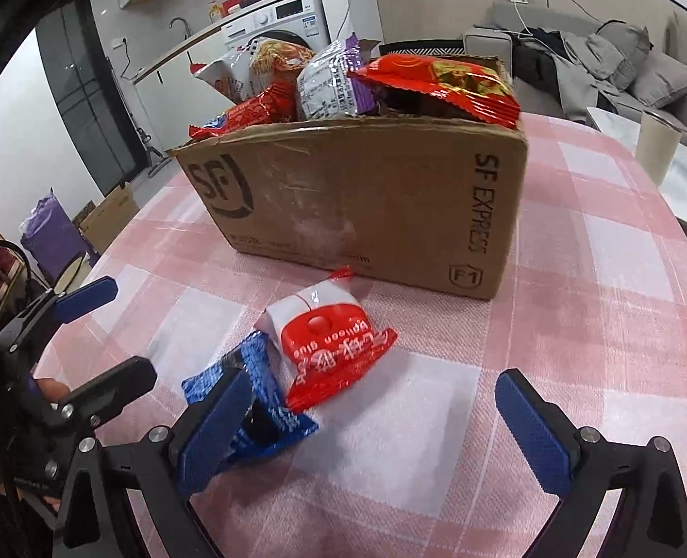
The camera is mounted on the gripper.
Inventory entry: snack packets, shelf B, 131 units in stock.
> Who is nearer to the camera, point (568, 307) or point (519, 92)?
Point (568, 307)
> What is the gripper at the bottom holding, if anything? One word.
Nothing
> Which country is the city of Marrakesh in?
Marrakesh is in Morocco.
> Is the box near (369, 201) more remote from the camera than point (567, 267)?
No
> How far away does point (219, 266) sit from the point where this was shot?
25.7 centimeters
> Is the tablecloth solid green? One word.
No
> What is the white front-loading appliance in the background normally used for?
Washing clothes
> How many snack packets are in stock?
There are 131 units of snack packets in stock.
> how far is it point (219, 266) to the box near (369, 201)
16.9 centimeters
